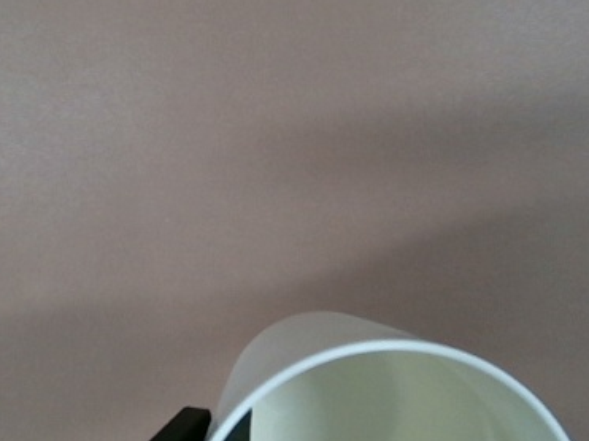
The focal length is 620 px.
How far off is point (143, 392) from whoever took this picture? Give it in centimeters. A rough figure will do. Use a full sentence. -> The camera is separated from point (143, 392) by 31 cm.
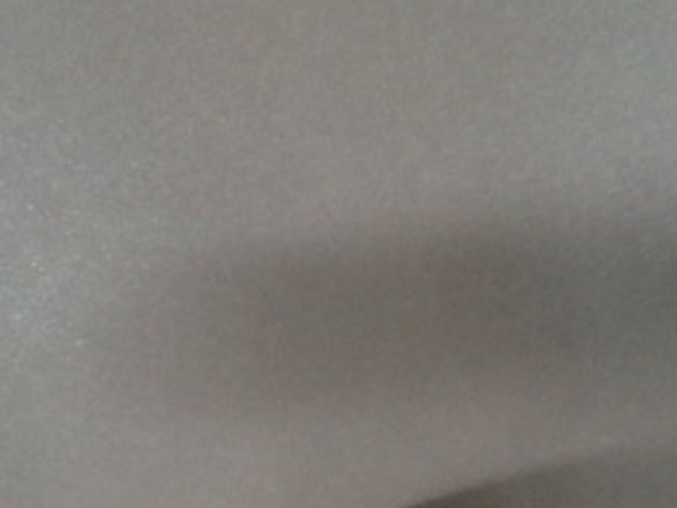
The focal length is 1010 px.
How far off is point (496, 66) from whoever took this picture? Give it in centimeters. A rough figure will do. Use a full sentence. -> The camera is separated from point (496, 66) by 19 cm.
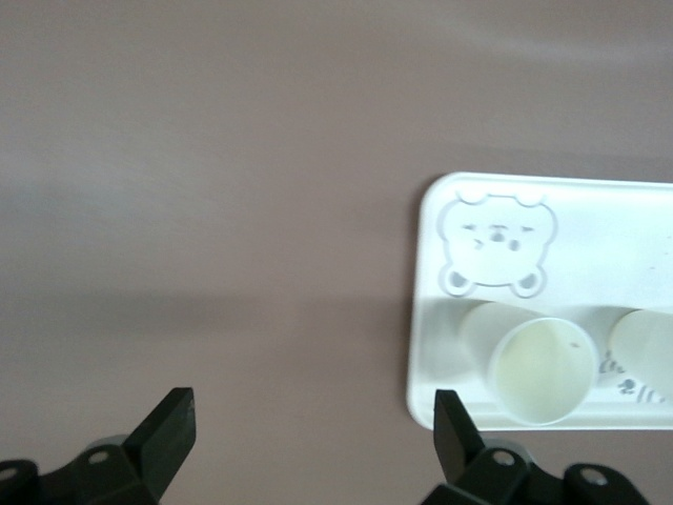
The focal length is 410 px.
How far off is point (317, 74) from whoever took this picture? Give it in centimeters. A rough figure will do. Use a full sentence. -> The camera is separated from point (317, 74) by 32 cm.
